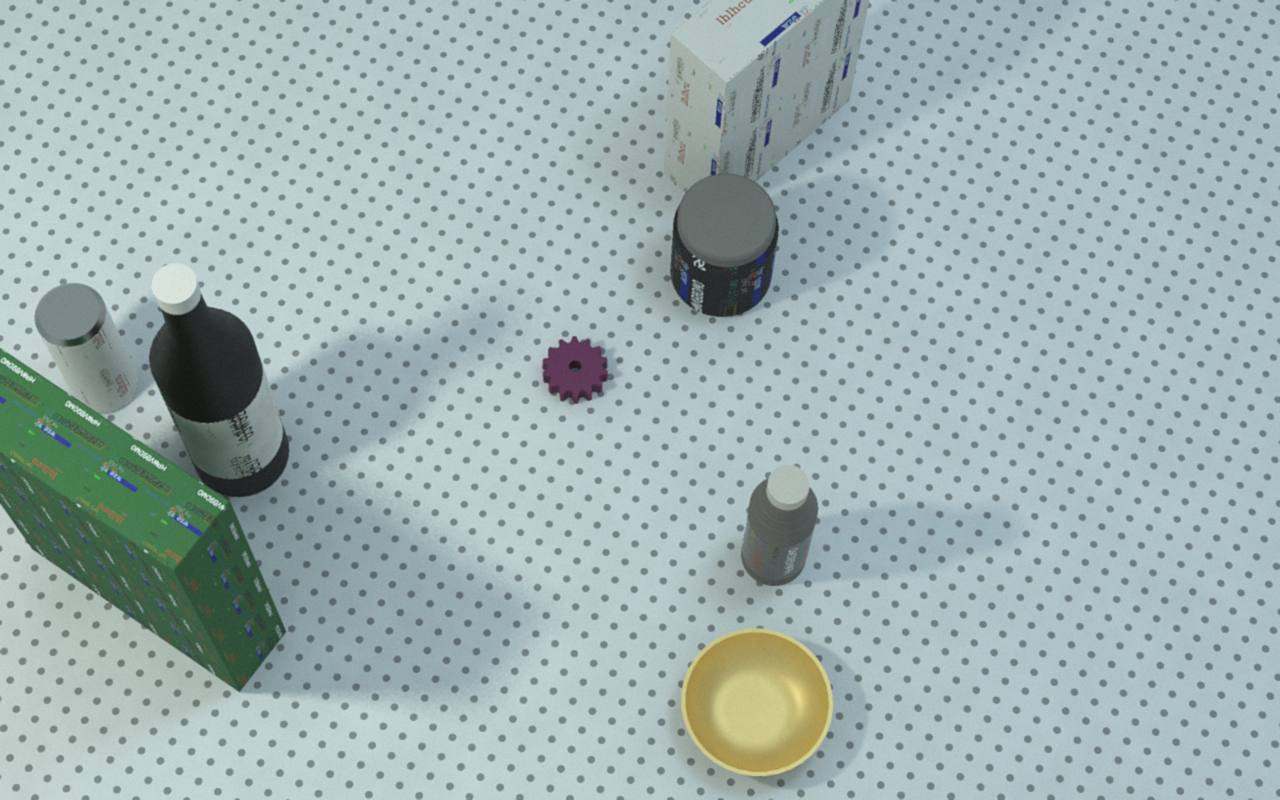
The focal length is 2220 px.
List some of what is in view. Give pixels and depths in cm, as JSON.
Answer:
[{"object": "can", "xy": [86, 346], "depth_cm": 166.0}, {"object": "bowl", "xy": [757, 702], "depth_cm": 168.2}]

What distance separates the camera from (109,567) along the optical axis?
61.75 inches

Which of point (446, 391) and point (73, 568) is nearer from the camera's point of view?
point (73, 568)

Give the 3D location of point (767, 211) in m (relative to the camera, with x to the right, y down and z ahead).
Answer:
(0.100, -0.147, 1.738)

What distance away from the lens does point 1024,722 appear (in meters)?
1.683

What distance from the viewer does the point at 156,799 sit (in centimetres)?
165.0

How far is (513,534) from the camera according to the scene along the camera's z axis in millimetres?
1737

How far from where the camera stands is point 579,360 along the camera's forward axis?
1780mm

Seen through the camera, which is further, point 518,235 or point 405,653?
point 518,235

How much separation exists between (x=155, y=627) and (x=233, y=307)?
0.286 metres

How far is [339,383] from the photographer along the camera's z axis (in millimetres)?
1785

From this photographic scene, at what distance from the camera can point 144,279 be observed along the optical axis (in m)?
1.819

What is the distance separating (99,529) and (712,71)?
56.1cm

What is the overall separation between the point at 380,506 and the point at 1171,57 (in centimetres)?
78.3

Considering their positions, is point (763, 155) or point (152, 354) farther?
point (763, 155)

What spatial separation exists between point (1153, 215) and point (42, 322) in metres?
0.902

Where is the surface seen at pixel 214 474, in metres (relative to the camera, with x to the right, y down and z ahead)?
(-0.326, 0.057, 1.705)

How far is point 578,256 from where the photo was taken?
1834mm
